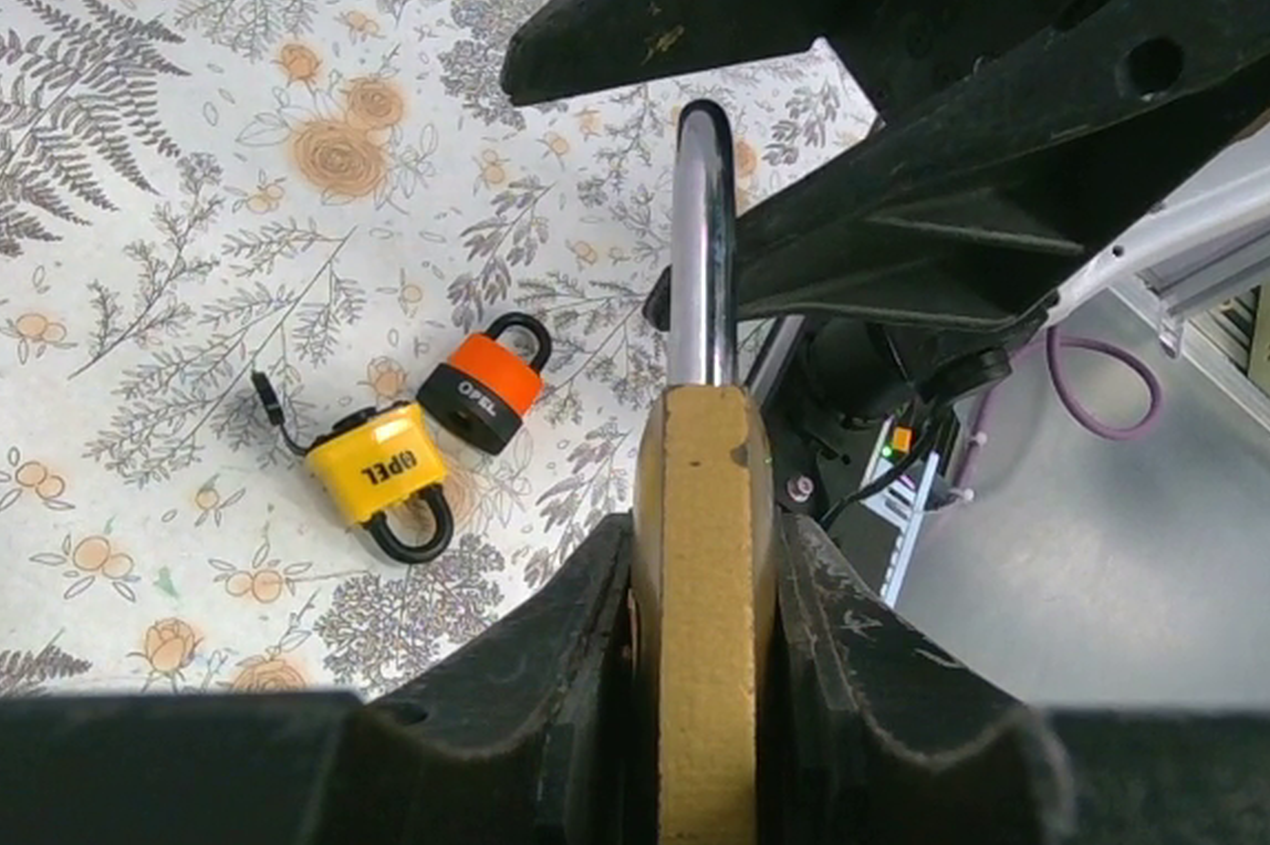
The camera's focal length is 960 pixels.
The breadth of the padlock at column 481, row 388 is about 4.2 centimetres.
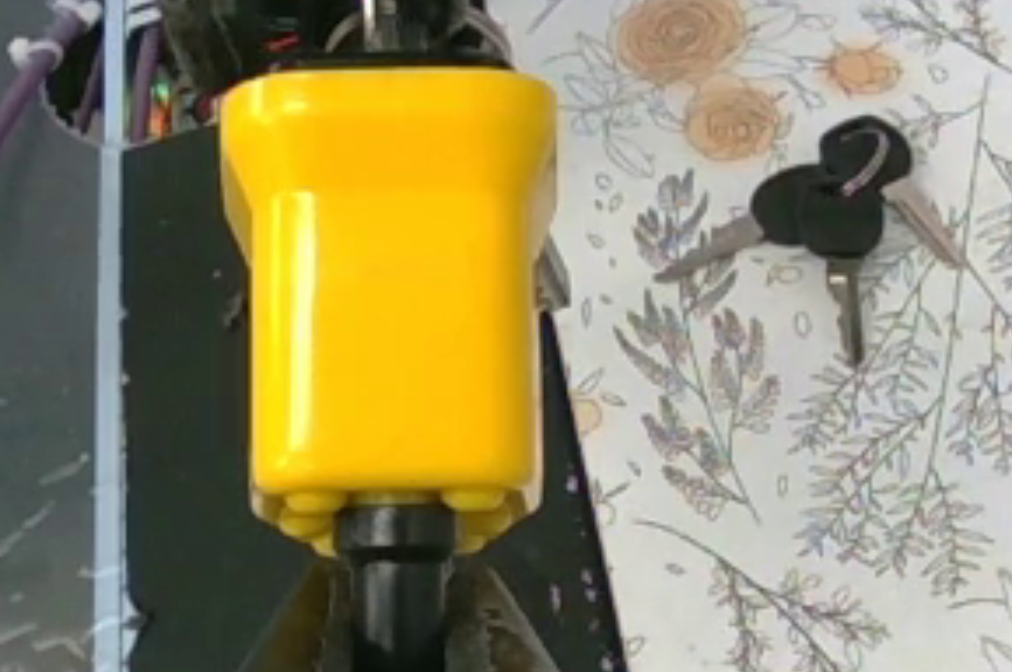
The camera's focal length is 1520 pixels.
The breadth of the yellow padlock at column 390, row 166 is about 2.3 centimetres.
